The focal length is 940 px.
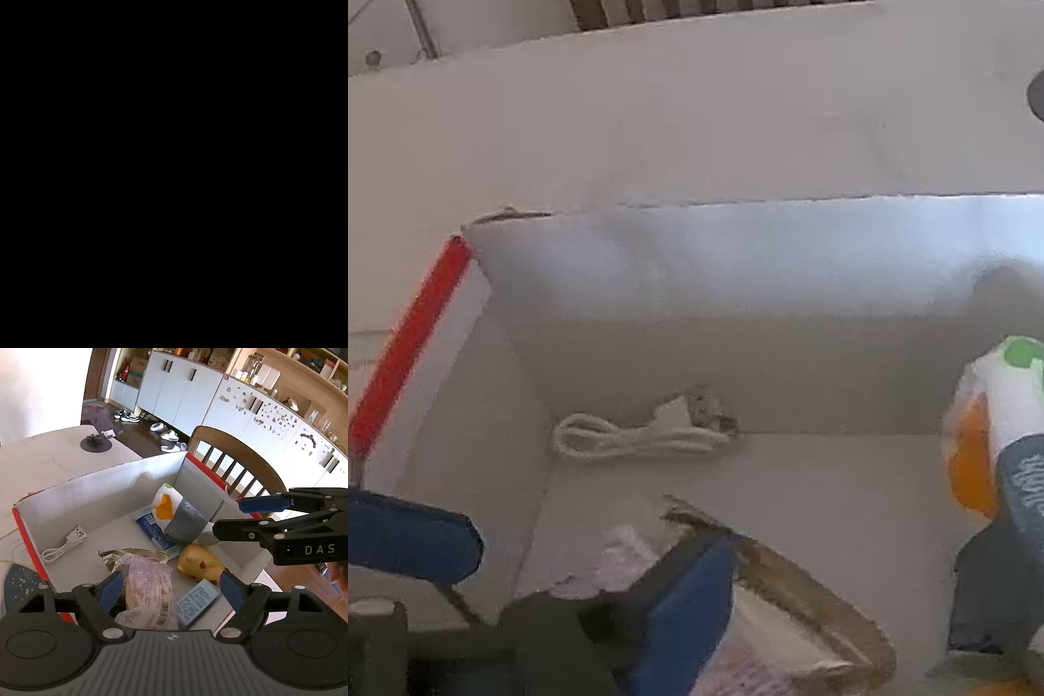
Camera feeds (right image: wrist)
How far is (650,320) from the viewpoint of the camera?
0.34 meters

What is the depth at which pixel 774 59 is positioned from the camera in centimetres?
58.1

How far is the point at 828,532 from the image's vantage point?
0.33m

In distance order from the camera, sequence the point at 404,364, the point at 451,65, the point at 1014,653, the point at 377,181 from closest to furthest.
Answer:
1. the point at 1014,653
2. the point at 404,364
3. the point at 377,181
4. the point at 451,65

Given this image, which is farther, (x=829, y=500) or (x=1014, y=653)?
(x=829, y=500)

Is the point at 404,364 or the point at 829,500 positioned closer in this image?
the point at 404,364

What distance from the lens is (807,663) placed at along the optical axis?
264 millimetres

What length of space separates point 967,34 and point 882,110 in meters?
0.10

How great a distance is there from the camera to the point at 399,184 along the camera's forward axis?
23.50 inches

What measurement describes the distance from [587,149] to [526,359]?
0.746 ft

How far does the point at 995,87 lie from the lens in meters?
0.50

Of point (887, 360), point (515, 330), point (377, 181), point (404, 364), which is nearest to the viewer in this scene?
point (404, 364)

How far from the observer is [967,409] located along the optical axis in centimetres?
25.0

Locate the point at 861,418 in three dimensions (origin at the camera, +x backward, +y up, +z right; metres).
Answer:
(-0.347, -0.026, 0.062)

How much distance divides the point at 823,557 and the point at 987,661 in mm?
75

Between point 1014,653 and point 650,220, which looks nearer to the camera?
point 1014,653

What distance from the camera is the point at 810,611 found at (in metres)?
0.27

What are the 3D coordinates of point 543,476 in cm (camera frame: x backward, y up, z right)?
(-37.9, -5.2, -6.3)

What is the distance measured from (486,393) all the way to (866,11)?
1.308 ft

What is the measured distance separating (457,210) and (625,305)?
25.9 centimetres

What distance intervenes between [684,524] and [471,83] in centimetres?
48.0

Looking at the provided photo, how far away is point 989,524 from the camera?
9.74 inches

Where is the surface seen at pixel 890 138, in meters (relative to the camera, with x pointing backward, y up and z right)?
(-0.489, 0.113, 0.102)
